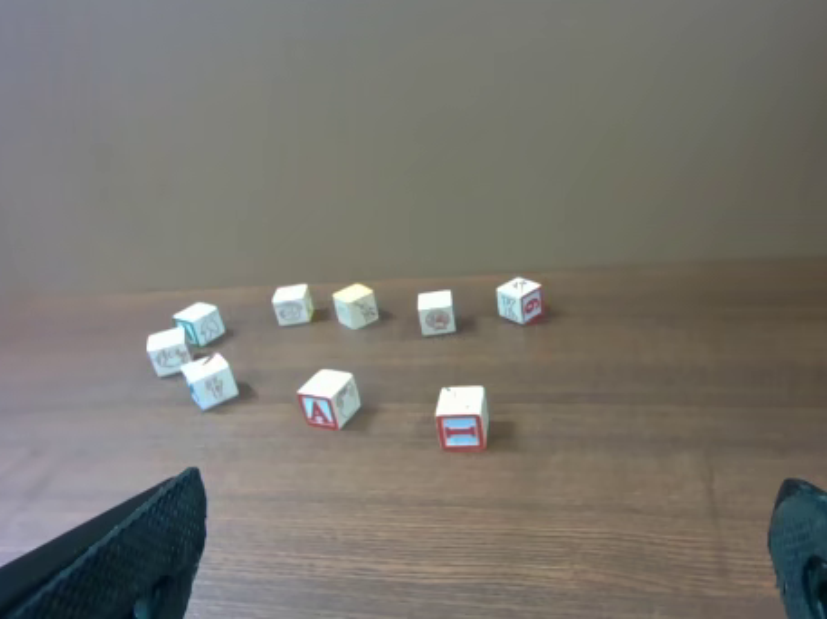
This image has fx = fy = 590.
Q1. Determine the axial distance between the fingertips and the animal-marked cube near 326,395.
A1. 26.8 cm

Q2. The animal-marked cube near 326,395, relative to the gripper: left side or right side?
A2. left

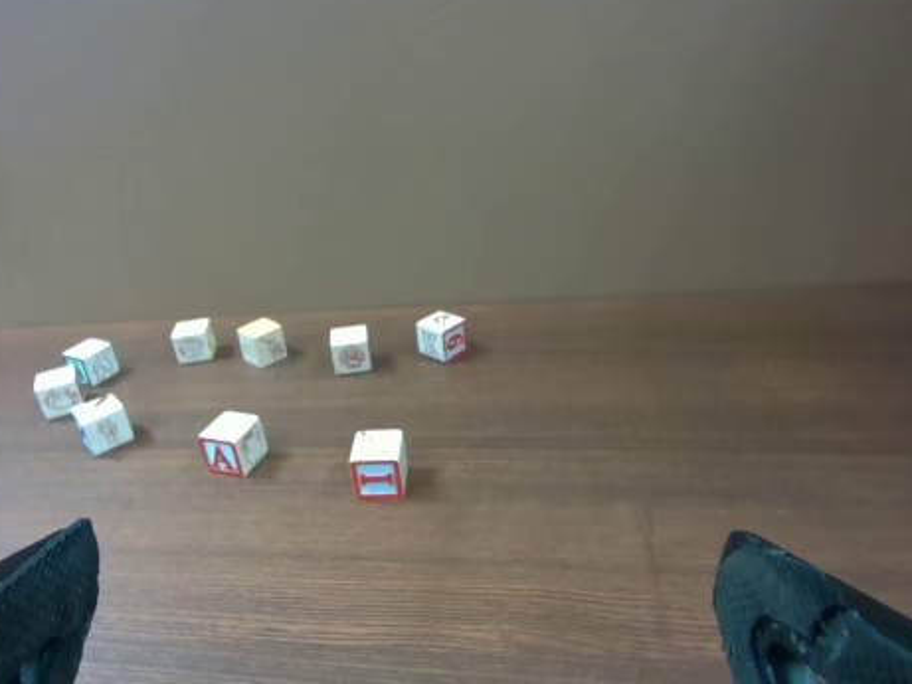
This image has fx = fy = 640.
Q3. Determine the axial distance between the fingertips and the animal-marked cube near 230,437.
A3. 27.0 cm

Q4. The animal-marked cube near 230,437, relative to the gripper: left side or right side?
A4. left

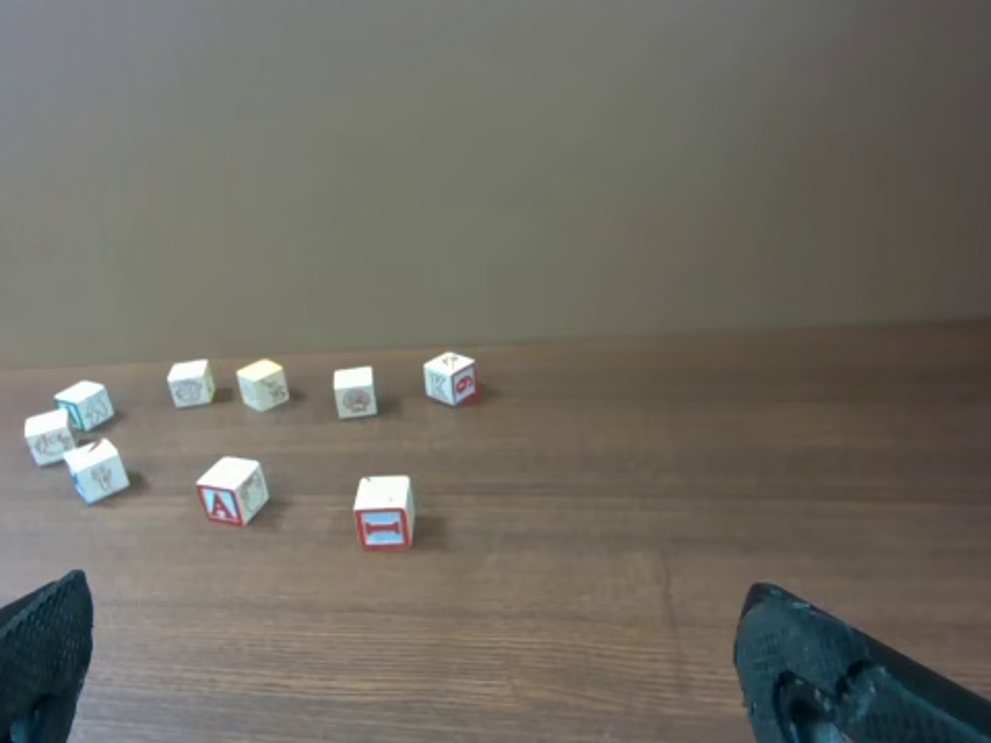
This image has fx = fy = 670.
Q5. Determine the axial distance between the fingertips and the animal-marked cube near 230,486.
A5. 26.8 cm

Q6. The animal-marked cube near 230,486, relative to the gripper: left side or right side?
A6. left

